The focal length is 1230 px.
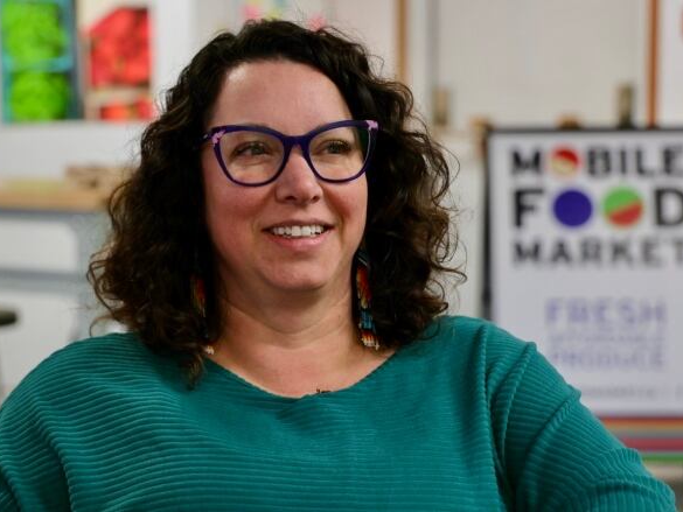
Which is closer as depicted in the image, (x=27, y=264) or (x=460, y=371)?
(x=460, y=371)

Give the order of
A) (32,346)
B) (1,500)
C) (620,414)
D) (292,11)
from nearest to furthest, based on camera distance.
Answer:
(1,500), (292,11), (620,414), (32,346)

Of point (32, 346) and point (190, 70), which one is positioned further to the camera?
point (32, 346)

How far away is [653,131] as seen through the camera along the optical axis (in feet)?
11.4

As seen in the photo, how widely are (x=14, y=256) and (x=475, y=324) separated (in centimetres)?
422

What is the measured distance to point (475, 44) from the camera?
20.9 ft

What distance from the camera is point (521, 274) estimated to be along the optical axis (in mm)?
3481

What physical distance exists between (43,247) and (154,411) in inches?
164

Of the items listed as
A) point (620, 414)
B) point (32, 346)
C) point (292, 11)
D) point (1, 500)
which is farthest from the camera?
point (32, 346)

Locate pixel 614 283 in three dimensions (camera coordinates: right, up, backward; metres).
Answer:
(0.77, -0.08, -3.47)

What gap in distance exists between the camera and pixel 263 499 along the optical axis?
50.9 inches

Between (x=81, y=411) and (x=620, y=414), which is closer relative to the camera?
(x=81, y=411)

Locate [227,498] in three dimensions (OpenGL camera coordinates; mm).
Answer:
(-120, -254, -1290)

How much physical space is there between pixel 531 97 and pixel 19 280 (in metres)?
3.36

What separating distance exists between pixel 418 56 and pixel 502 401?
5.25 meters

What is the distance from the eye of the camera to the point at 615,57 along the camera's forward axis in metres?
5.97

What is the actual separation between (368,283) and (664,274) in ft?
6.87

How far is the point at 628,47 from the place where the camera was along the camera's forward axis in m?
5.93

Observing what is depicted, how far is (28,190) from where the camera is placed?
3.47 metres

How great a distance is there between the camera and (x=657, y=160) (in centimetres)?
350

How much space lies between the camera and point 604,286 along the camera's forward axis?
347 centimetres

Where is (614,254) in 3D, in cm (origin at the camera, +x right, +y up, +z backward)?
(77, 0, -347)

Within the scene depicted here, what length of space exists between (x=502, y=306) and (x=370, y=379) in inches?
82.2
